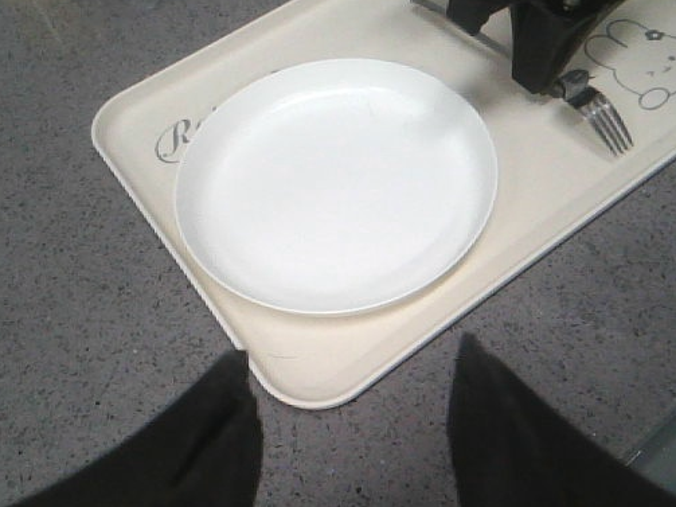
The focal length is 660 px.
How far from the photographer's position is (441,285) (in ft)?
1.130

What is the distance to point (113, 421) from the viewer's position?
33.0 centimetres

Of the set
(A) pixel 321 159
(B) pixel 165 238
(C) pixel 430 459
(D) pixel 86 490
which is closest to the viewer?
(D) pixel 86 490

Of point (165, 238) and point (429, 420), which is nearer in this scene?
point (429, 420)

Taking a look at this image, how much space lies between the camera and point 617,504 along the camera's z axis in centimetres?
7.2

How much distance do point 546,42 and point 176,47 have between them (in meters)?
0.266

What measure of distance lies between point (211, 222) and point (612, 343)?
22.4 centimetres

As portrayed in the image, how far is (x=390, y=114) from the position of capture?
412 mm

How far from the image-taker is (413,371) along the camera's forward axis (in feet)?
1.061

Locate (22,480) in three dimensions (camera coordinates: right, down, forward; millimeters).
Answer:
(-149, 107, 320)

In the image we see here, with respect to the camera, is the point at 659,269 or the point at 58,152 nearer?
the point at 659,269

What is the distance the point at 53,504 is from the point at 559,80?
390 mm

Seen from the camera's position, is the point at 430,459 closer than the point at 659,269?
Yes

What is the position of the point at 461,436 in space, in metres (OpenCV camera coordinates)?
(0.022, 0.033, 0.119)

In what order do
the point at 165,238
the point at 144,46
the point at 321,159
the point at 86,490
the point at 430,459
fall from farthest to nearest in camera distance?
the point at 144,46 > the point at 321,159 > the point at 165,238 > the point at 430,459 > the point at 86,490

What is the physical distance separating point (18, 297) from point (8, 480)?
103mm

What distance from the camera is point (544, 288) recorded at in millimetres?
339

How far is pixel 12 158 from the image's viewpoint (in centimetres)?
44.0

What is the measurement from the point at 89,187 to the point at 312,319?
176 millimetres

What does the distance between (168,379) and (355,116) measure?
0.195 meters

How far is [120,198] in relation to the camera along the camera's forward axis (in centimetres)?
40.9

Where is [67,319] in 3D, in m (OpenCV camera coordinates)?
(-0.147, 0.036, 0.366)

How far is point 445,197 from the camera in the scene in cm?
37.2
